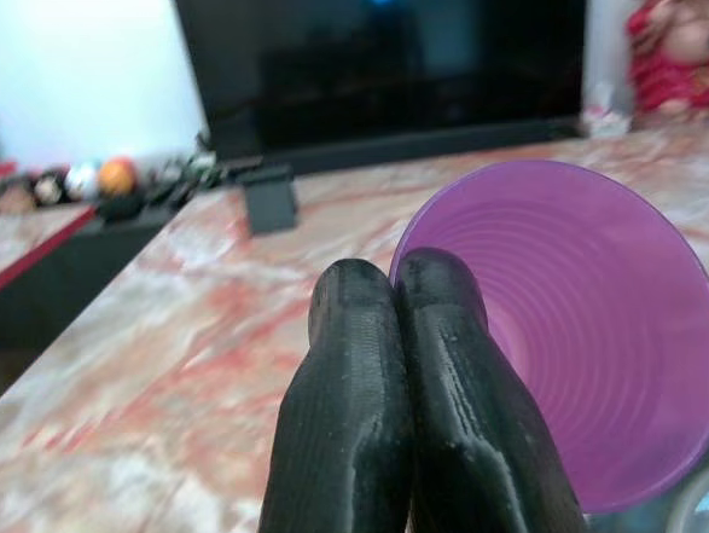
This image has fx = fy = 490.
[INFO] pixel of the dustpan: not in the image
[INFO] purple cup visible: yes
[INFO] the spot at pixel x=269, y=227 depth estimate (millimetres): 644
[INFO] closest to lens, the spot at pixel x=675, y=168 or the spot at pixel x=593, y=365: spot at pixel x=593, y=365
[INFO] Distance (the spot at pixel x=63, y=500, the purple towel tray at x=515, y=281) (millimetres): no purple towel tray in this image
